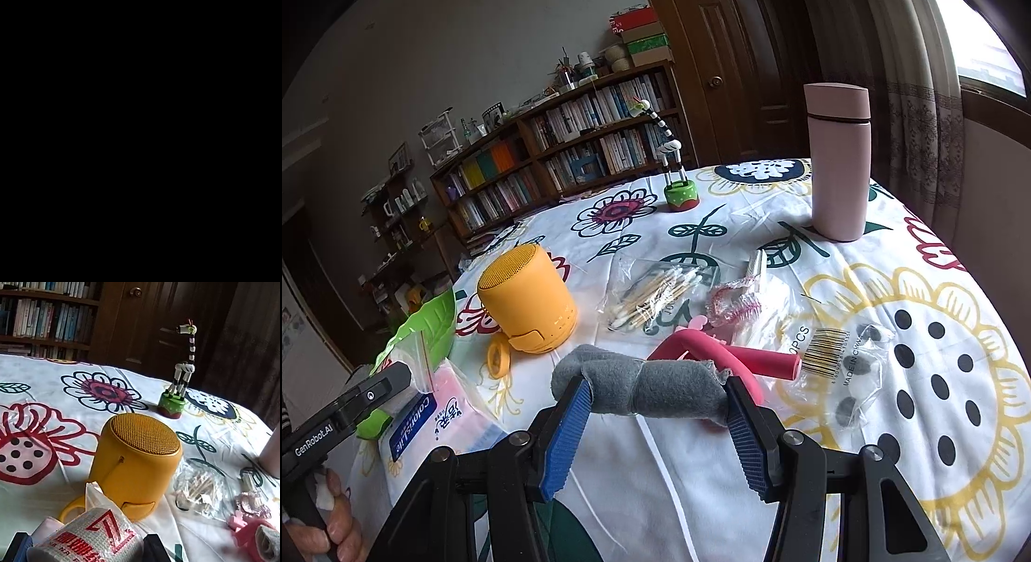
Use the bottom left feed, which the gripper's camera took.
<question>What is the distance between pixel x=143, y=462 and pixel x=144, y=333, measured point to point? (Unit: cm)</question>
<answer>160.7 cm</answer>
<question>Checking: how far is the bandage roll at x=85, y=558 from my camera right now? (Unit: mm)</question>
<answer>90 mm</answer>
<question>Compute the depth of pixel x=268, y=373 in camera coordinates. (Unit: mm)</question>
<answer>1402 mm</answer>
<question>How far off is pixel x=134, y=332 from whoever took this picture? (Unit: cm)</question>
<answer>166.7 cm</answer>
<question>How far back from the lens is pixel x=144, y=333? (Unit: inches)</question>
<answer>66.6 in</answer>
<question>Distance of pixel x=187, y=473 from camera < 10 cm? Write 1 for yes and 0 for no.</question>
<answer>0</answer>
